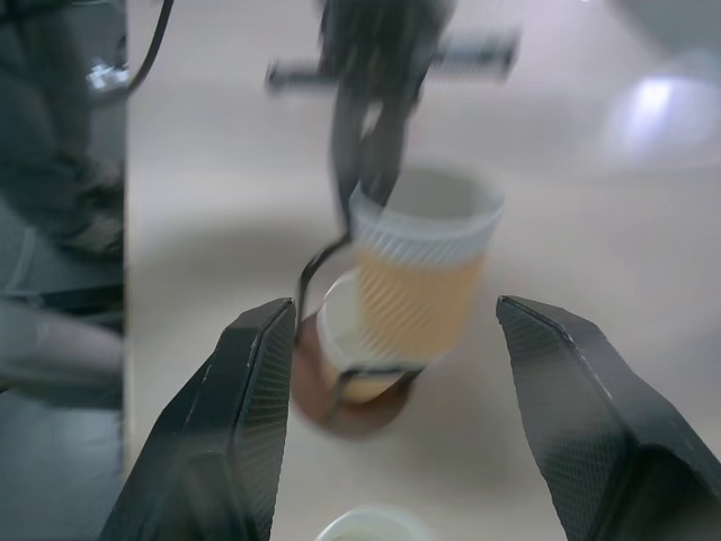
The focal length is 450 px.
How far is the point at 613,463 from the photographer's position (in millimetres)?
61

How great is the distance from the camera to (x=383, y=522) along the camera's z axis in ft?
0.79

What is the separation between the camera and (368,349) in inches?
9.53

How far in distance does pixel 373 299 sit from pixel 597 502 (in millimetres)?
152

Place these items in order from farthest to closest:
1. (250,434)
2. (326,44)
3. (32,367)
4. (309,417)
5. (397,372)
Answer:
1. (32,367)
2. (309,417)
3. (397,372)
4. (326,44)
5. (250,434)

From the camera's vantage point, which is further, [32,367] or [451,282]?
[32,367]

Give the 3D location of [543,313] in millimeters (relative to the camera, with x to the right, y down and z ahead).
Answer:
(35, 8, 83)

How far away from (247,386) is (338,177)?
0.15 m

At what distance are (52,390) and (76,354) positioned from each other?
0.05m

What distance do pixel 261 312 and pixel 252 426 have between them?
2.6cm

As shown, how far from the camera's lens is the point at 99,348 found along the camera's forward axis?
0.52 metres

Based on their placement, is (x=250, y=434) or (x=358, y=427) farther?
(x=358, y=427)

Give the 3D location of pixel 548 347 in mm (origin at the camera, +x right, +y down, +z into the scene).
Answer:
(34, 13, 78)

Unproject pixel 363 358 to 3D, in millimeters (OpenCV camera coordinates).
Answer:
(5, 49, 249)

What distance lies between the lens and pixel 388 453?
1.043 feet

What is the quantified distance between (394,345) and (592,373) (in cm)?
16.1

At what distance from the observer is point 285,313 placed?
90 millimetres

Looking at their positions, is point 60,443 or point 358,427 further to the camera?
point 60,443

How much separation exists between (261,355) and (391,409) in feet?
0.92

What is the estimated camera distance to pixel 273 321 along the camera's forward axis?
0.08 metres

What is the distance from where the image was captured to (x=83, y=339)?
497 mm

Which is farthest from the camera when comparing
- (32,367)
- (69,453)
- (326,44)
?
(69,453)

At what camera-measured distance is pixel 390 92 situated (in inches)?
7.31
